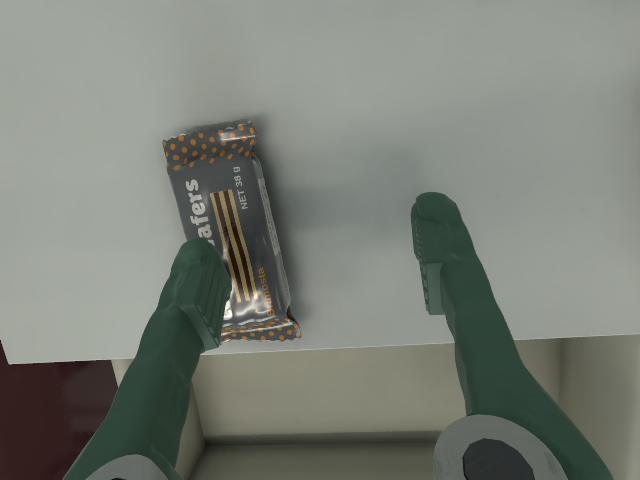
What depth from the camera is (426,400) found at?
13.19 inches

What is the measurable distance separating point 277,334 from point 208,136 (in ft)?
0.353

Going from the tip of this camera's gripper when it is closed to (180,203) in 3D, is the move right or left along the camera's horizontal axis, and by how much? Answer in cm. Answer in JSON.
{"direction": "left", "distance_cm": 6.3}

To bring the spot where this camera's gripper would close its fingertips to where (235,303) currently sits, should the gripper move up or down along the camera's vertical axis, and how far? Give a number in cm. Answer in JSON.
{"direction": "down", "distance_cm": 2.8}

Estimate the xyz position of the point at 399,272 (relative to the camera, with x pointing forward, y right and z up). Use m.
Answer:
(0.180, 0.044, -0.018)

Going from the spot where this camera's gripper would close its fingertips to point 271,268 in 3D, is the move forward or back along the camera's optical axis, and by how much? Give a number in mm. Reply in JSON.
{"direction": "forward", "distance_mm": 25}

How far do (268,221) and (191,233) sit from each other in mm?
37

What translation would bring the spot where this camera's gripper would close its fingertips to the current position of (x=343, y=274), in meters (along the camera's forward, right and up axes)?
(0.047, 0.015, -0.016)

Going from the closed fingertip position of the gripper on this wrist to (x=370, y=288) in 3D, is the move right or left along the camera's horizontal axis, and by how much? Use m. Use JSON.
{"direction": "right", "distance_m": 0.030}

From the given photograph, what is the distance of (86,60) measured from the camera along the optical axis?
6.70 inches

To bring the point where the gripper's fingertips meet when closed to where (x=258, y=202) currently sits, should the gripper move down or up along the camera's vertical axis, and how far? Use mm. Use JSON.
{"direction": "up", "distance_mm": 21}

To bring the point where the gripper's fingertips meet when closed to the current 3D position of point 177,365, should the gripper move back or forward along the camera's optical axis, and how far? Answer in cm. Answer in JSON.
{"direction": "back", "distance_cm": 4.3}

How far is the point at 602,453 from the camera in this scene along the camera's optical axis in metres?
0.266

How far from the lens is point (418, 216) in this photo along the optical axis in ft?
0.385

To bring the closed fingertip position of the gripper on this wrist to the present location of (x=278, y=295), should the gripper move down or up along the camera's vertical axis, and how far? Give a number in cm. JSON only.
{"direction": "down", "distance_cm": 2.4}

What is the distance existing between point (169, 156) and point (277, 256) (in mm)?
72

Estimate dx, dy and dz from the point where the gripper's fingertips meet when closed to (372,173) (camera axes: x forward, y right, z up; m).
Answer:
(0.034, 0.029, 0.038)

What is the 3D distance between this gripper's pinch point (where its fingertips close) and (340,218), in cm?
4.5

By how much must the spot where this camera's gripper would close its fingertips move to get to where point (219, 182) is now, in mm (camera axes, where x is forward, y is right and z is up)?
(15, -44, 30)

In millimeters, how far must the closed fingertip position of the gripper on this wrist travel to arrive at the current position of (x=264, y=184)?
52
